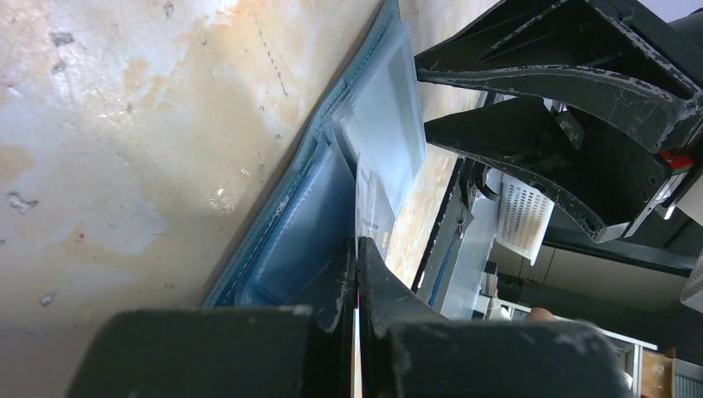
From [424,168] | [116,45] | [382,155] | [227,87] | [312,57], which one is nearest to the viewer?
[116,45]

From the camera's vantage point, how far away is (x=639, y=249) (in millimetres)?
4108

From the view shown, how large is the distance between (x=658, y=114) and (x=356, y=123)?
0.103 meters

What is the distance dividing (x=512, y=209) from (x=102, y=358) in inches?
35.66

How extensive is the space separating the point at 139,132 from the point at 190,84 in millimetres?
17

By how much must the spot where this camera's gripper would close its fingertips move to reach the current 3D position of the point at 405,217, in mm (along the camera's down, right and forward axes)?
(-6, 34, 103)

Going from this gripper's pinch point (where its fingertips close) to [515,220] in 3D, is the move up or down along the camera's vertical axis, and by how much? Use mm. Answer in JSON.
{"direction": "down", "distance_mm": 34}

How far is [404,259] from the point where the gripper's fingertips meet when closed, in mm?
128

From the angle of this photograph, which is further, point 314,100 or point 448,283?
point 448,283

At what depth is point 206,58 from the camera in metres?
0.086

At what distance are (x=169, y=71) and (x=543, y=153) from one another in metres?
0.193

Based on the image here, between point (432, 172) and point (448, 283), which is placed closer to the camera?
point (432, 172)

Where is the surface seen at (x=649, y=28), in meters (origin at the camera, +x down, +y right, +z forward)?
(-0.067, 0.115, 0.140)

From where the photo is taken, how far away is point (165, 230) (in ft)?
0.279

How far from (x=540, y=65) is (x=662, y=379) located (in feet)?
13.805

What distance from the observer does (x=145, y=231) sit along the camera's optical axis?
0.080m

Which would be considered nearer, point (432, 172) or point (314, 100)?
point (314, 100)

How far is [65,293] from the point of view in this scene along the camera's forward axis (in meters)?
0.068

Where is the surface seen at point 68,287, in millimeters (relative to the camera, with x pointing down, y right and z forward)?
(17, -56, 69)

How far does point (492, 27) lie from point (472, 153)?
0.070 m

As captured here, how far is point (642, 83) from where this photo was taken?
0.120 m

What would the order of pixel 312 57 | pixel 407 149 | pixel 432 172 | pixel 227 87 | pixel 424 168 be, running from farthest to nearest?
pixel 432 172, pixel 424 168, pixel 407 149, pixel 312 57, pixel 227 87

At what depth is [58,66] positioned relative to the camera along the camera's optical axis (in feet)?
0.198

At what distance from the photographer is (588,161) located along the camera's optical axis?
193mm

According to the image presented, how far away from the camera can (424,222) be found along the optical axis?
0.994 feet

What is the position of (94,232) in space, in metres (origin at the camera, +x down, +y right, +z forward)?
(0.007, -0.052, 0.071)

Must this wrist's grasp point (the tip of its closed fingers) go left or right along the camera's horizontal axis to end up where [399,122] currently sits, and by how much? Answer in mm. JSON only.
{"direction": "right", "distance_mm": 20}
